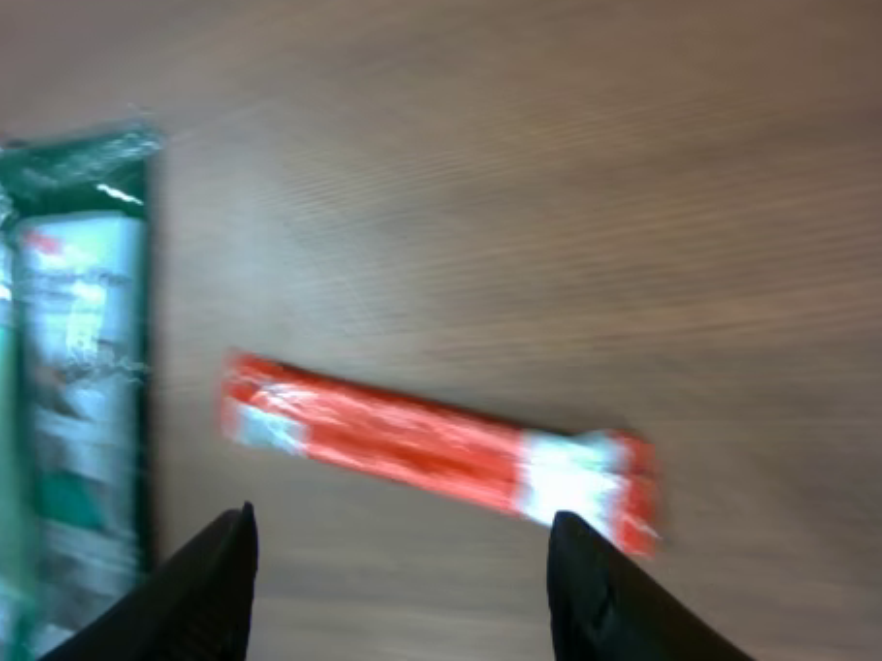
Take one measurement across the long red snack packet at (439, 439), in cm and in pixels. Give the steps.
Real size ≈ 15.9 cm
Edges: (225, 379), (654, 500)
Size in pixels = √((654 − 225)² + (500 − 379)²) = 446 px
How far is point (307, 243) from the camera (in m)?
0.23
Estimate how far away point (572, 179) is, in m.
0.19
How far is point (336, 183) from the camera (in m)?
0.23
